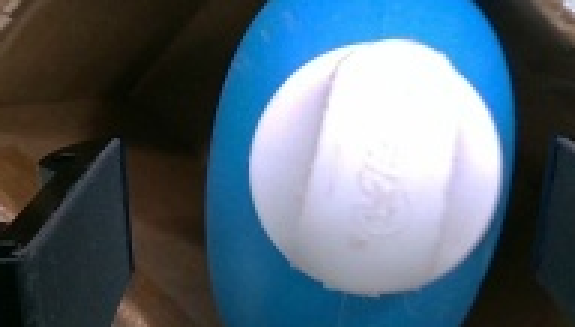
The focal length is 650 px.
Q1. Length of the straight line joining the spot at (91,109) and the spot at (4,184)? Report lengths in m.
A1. approx. 0.096 metres

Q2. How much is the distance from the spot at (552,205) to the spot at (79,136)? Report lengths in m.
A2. approx. 0.131 metres

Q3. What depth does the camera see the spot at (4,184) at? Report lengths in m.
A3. approx. 0.124 metres

